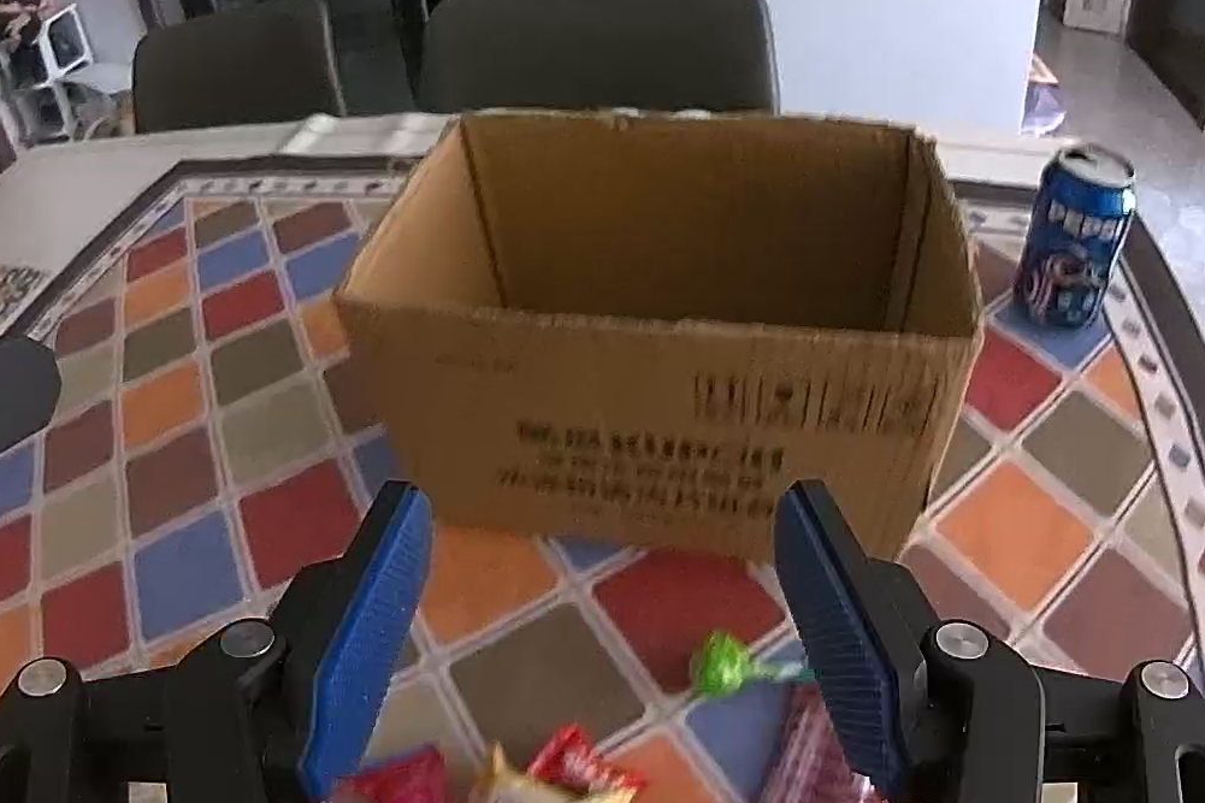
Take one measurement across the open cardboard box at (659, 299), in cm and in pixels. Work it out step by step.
Physical span ≈ 20.1 cm
Edge pixels: (636, 545), (677, 114)
Span in the image = √((677 - 636)² + (545 - 114)²) = 433 px
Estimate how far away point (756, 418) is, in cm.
24.9
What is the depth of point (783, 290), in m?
0.390
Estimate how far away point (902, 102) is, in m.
1.376
